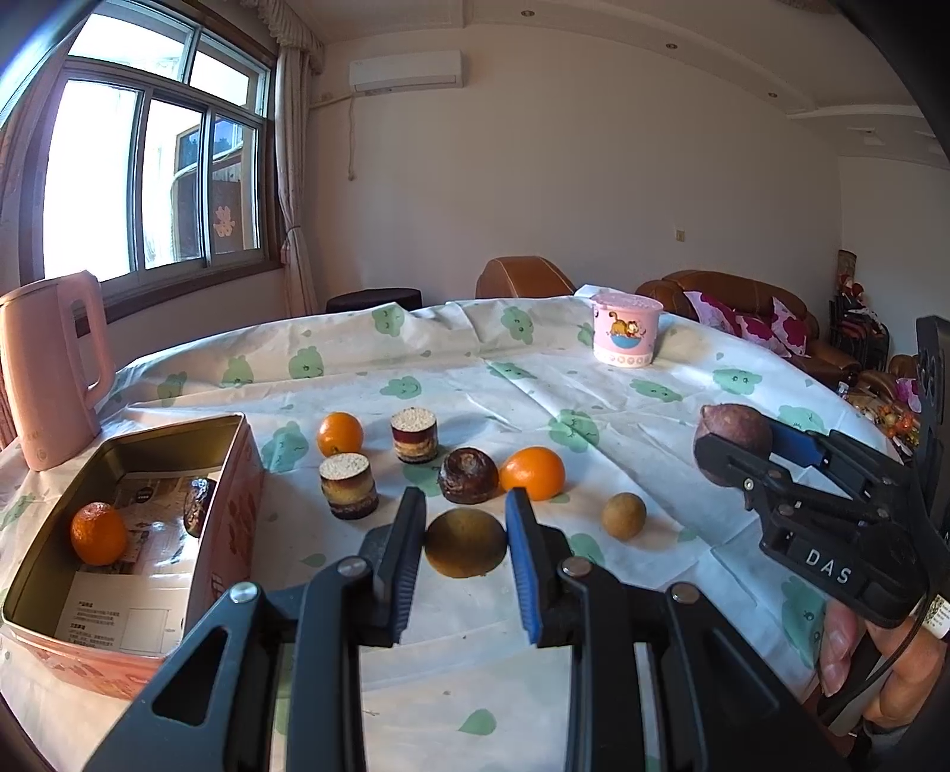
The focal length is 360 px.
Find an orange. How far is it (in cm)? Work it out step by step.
Position in the image: (535, 470)
Edge pixels: (499, 473), (565, 473)
Size in pixels = 565 - 499 = 66 px
Physical size ≈ 4.0 cm
Depth = focal length * physical size / size in pixels = 360 * 4.0 / 66 = 21.8 cm
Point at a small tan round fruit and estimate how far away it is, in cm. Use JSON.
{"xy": [624, 510], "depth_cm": 17.8}
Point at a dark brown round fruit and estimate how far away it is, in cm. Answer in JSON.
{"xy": [466, 543], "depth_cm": 10.5}
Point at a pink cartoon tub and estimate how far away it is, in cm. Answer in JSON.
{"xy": [624, 320], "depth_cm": 41.5}
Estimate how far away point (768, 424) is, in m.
0.146
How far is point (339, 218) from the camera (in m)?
2.237
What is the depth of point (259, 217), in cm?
178.5
